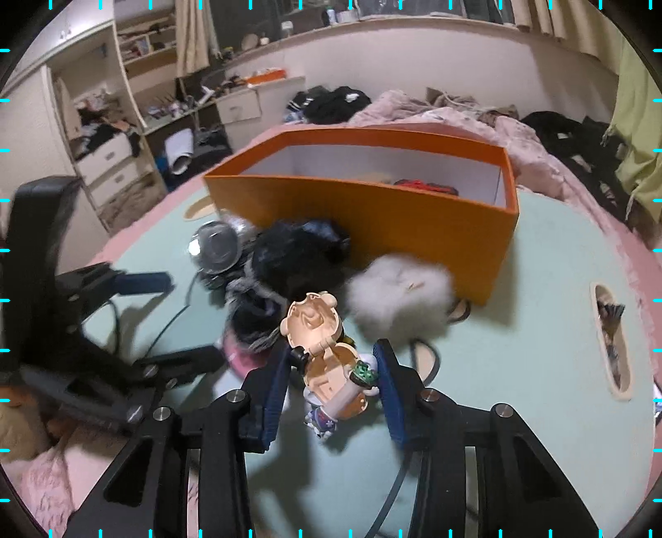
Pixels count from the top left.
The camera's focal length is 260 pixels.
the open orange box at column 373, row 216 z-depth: 129 mm.
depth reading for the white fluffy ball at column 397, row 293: 119 mm.
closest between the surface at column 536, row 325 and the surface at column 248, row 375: The surface at column 248, row 375.
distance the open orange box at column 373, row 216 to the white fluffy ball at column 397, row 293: 42 mm.
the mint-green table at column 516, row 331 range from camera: 118 mm.
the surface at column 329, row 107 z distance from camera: 1061 mm.
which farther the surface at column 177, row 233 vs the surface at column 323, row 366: The surface at column 177, row 233.
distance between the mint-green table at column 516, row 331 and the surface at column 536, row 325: 17 mm.
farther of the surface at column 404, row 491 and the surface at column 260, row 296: The surface at column 260, row 296.
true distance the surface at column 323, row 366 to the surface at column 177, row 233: 258 mm.
